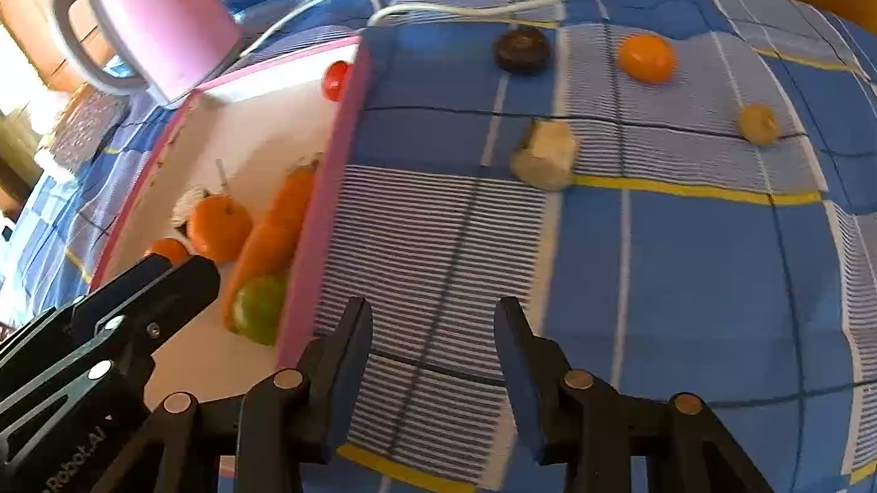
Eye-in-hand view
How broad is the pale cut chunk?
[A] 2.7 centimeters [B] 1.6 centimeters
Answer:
A
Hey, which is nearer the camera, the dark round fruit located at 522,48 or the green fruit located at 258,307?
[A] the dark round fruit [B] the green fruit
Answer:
B
